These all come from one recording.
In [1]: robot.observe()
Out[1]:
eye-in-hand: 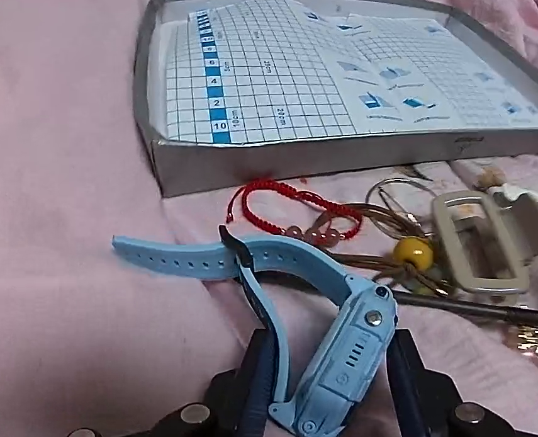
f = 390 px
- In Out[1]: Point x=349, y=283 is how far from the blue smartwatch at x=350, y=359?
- 0.026m.
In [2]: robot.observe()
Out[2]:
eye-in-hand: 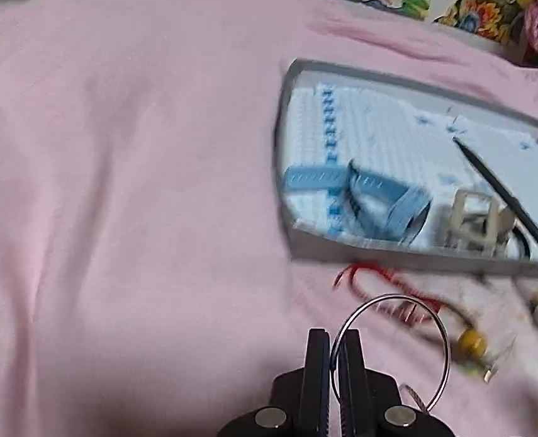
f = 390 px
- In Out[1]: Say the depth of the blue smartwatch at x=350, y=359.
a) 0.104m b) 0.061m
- a)
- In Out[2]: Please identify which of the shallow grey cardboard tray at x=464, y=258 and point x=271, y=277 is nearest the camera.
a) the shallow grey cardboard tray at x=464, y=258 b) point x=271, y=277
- b)
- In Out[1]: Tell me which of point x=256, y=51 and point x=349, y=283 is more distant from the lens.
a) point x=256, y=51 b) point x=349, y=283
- a)
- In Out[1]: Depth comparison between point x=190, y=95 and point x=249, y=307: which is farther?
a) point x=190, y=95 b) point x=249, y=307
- a)
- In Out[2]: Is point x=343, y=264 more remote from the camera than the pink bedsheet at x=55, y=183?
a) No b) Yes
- b)
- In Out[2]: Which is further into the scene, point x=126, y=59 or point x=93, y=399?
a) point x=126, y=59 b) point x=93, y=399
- a)
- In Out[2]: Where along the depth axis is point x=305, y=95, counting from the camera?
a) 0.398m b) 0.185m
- a)
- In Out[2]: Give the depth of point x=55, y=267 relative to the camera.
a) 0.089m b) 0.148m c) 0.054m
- b)
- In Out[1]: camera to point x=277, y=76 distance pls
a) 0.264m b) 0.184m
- a)
